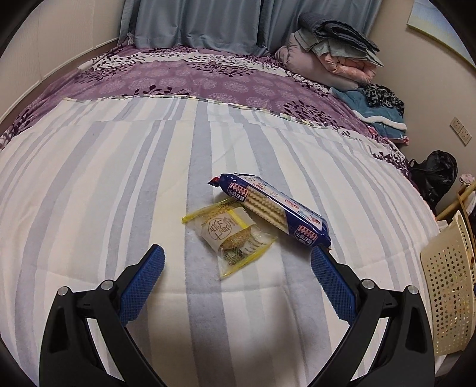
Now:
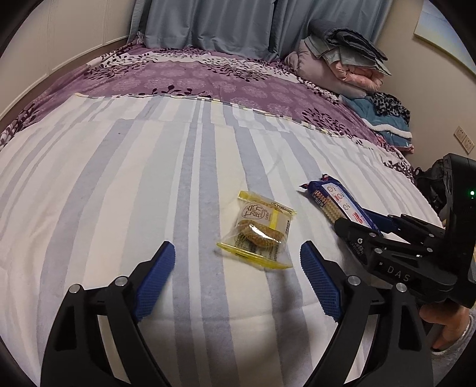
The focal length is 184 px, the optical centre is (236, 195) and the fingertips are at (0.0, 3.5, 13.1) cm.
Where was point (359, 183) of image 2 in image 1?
[327, 171]
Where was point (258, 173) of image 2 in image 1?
[203, 162]
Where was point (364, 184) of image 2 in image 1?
[333, 172]
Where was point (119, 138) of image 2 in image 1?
[92, 139]
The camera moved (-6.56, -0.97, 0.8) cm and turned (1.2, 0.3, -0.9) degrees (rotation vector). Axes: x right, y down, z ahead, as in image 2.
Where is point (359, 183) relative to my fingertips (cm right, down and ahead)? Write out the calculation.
Same point in image 1: (327, 171)
Lens distortion: too large to triangulate
Depth by eye ~ 26.1 cm
Right of the camera ~ 21.1 cm
Down from the camera ~ -2.1 cm
From the fingertips = (right, down, depth) - fingertips = (21.1, -2.1, 26.1) - (0.0, 3.5, 13.1) = (21.1, -5.6, 13.0) cm
Would the fingertips close on that exact spot? no
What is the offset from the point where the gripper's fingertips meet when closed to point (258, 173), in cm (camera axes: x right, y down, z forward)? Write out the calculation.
Same point in image 1: (203, 162)
Lens distortion: small
Corrected for the turn = (203, 162) rotated by (-1.2, -0.3, 0.9) degrees = (203, 165)
Disparity in x = 203 - 258 = -55 px
Pixels from centre = 203 - 236 = -33 px
Depth = (focal length * move right - pixels from centre * move ahead) / disparity = (184 * (-6.56) - (-33) * 0.8) / (-55) = (-1207.04 - (-26.4)) / (-55) = -1180.64 / (-55) = 21.5 cm
Right of the camera = (x - centre x) * depth / focal length = (258 - 236) * 21.5 / 184 = 2.6 cm
Down from the camera = (y - centre y) * depth / focal length = (173 - 195) * 21.5 / 184 = -2.6 cm
From the fingertips = (right, down, depth) - fingertips = (2.6, -2.6, 21.5) - (0.0, 3.5, 13.1) = (2.6, -6.1, 8.4) cm
Would the fingertips close on that exact spot? no
